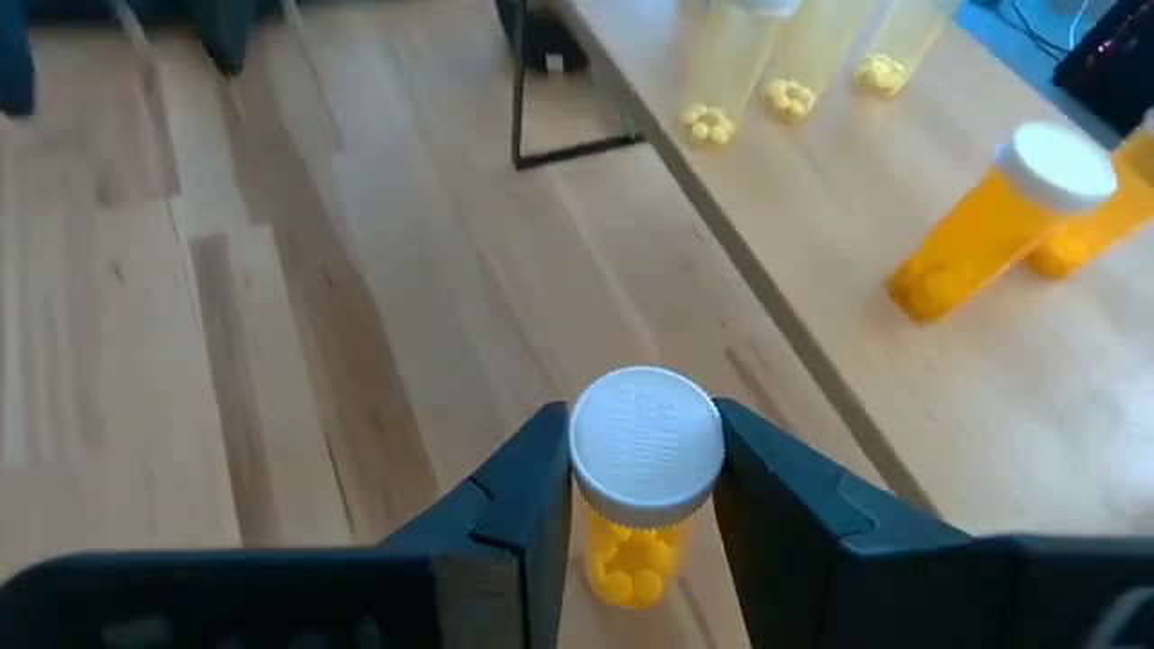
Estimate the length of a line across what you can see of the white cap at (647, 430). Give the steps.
True span ≈ 2.8 cm
Edges: (647, 366), (647, 527)
Span in the image = 527 − 366 = 161 px
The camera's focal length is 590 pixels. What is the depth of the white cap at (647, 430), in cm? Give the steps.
Distance = focal length × true span / span in the image = 590 × 2.8 / 161 = 10.3 cm
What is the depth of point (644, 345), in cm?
34.8
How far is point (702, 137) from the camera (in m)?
0.223
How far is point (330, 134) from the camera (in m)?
0.400
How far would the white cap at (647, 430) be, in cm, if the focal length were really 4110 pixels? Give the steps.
Distance = focal length × true span / span in the image = 4110 × 2.8 / 161 = 71.5 cm
